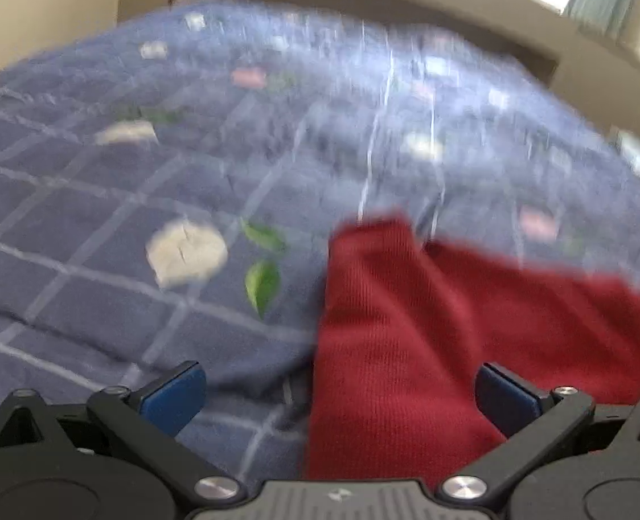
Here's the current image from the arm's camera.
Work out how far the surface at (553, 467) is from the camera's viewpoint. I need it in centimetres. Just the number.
5.8

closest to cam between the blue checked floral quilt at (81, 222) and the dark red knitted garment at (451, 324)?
dark red knitted garment

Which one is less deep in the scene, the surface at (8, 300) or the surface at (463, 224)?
surface at (8, 300)

